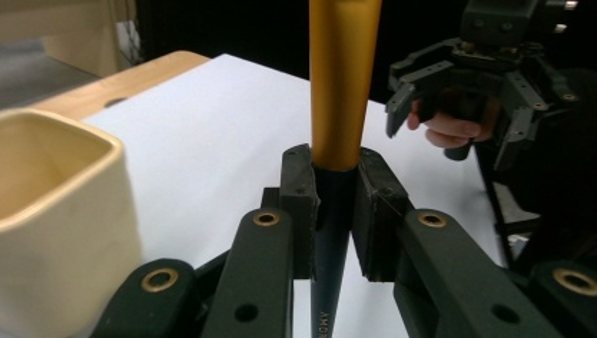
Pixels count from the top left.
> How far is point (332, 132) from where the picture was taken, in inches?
Approximately 3.3 in.
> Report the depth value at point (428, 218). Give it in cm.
Approximately 7.4 cm.
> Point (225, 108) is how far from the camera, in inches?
Approximately 18.0 in.
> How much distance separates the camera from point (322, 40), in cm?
Approximately 7.0 cm.
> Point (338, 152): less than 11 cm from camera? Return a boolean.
True
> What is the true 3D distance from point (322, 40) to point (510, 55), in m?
Approximately 0.230 m.
